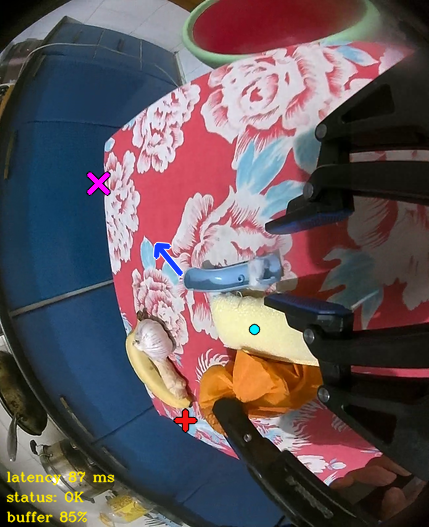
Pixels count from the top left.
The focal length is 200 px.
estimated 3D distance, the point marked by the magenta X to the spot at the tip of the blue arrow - 14.8 inches
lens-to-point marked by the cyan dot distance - 5.3 inches
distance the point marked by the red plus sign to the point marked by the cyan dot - 12.4 inches
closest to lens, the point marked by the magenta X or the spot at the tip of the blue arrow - The spot at the tip of the blue arrow
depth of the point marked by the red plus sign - 11.9 inches
